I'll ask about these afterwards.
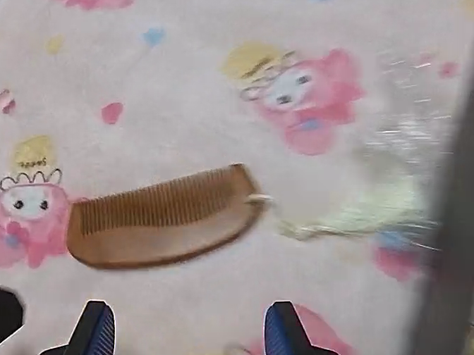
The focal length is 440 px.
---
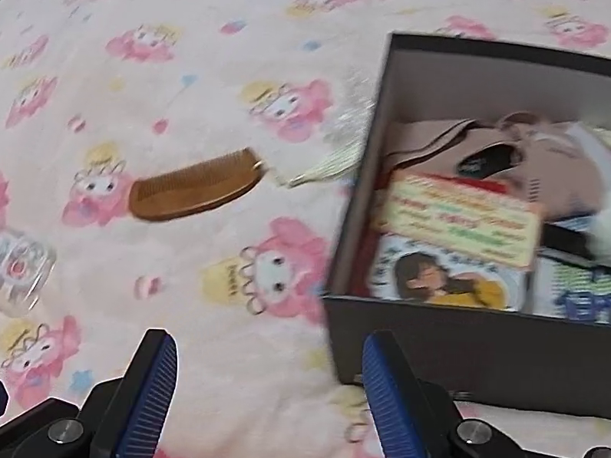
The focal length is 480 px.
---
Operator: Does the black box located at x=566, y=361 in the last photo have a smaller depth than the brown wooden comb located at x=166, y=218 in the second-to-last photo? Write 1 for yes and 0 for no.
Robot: 1
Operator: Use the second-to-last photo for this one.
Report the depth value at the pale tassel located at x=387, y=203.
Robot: Approx. 21.9 centimetres.
